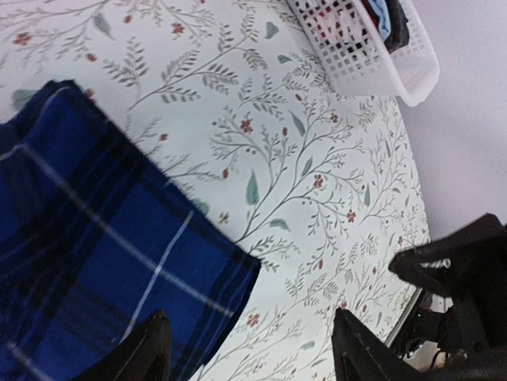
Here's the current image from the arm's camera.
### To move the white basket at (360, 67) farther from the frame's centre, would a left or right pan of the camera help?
Left

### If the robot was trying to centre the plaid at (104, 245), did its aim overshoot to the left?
No

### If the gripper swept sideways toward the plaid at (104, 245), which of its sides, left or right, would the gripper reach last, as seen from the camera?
Left

